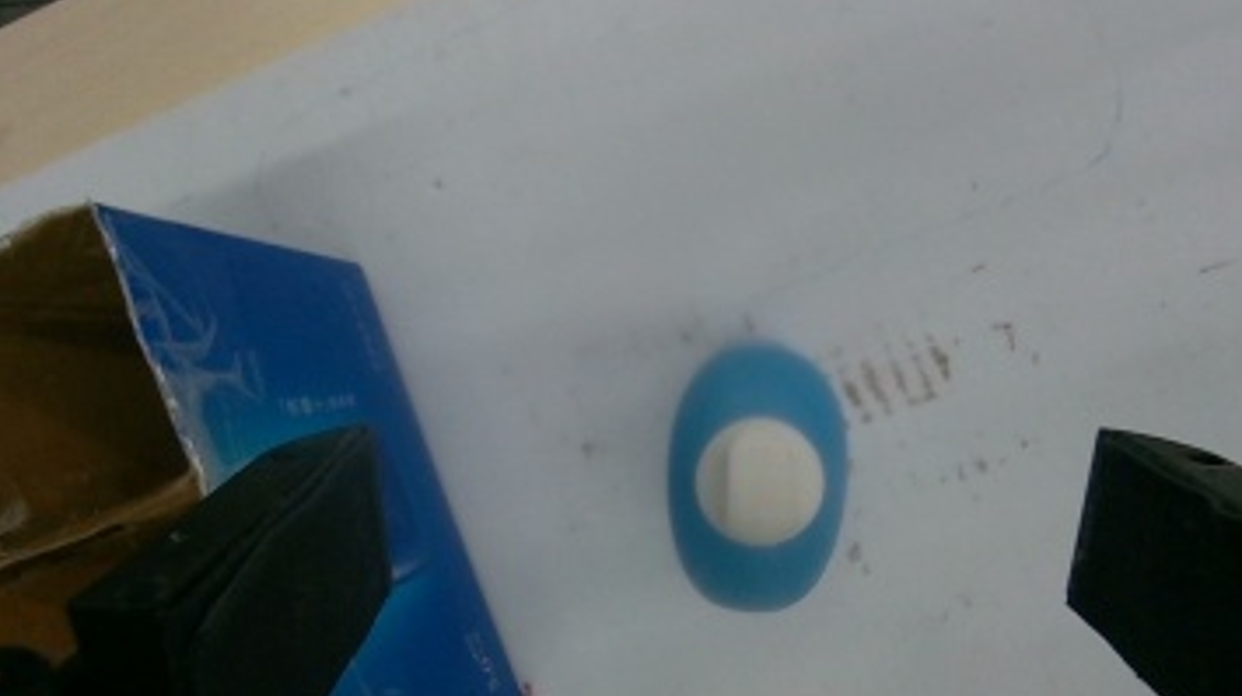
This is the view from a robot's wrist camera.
The white cap is approximately 3 cm in width.
In this photo, of the carton and the white cap, the one closer to the camera is the white cap.
